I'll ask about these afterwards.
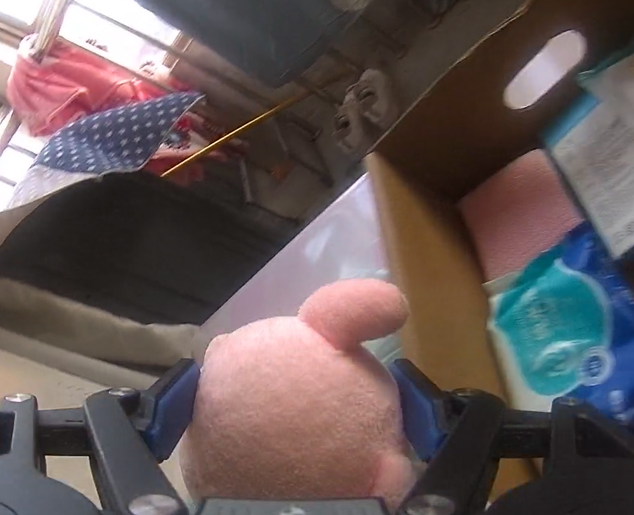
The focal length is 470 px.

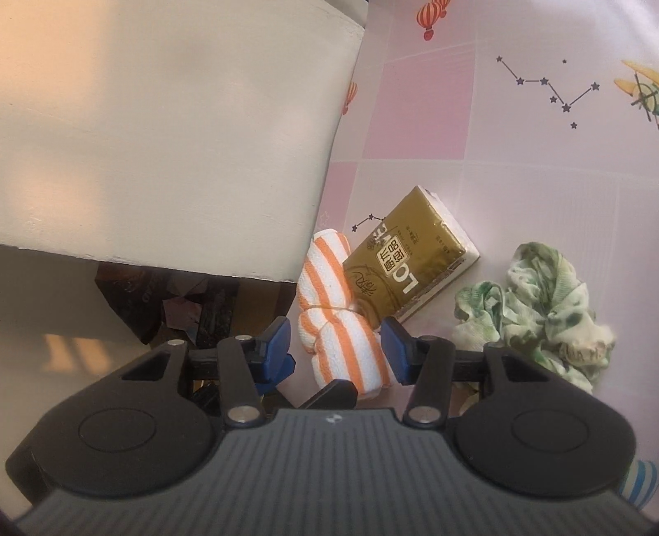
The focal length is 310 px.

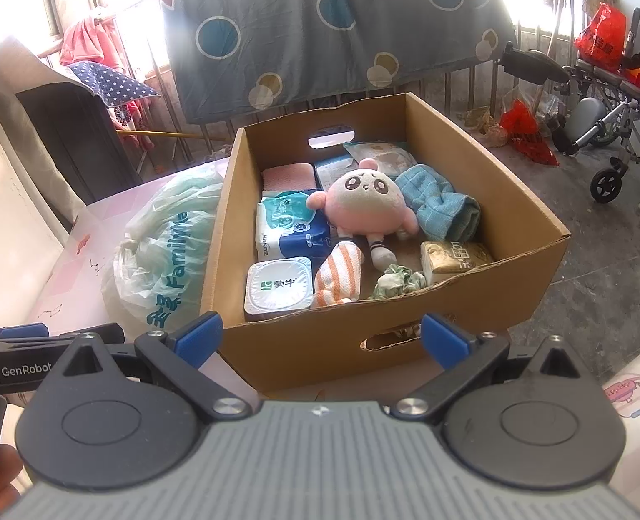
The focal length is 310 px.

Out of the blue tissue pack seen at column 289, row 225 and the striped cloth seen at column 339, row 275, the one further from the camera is the blue tissue pack.
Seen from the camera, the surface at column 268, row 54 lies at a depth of 47.9 inches.
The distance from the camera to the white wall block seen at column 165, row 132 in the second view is 7.6 inches.
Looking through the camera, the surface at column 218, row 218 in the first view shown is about 42.7 inches away.
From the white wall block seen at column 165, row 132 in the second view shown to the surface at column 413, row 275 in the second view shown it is 7.9 inches.
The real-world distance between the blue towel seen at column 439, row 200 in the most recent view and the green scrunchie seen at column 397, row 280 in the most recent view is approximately 5.0 inches.
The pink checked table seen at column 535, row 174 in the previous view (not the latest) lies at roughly 5.6 inches from the camera.
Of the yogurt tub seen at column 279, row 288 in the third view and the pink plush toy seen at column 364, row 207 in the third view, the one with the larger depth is the pink plush toy.
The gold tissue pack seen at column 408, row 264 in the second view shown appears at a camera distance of 6.5 inches.
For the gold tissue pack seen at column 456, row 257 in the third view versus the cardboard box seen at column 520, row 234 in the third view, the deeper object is the gold tissue pack.
